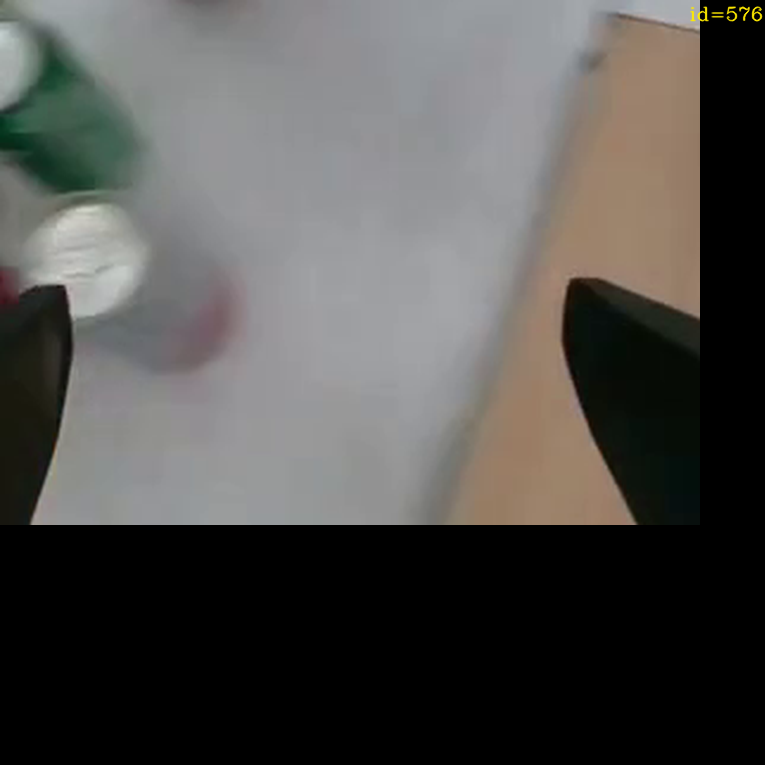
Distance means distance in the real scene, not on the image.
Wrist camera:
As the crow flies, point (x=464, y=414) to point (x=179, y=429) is 144 millimetres.
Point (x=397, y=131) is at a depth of 430 millimetres.
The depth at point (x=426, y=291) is 407 millimetres.
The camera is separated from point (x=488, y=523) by 334 millimetres.
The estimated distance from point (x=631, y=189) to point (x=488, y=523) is 160 millimetres.
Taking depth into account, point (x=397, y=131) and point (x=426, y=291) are 91 millimetres apart.
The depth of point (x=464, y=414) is 390 millimetres.
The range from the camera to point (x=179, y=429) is 399 millimetres.
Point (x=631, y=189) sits 364 millimetres from the camera.
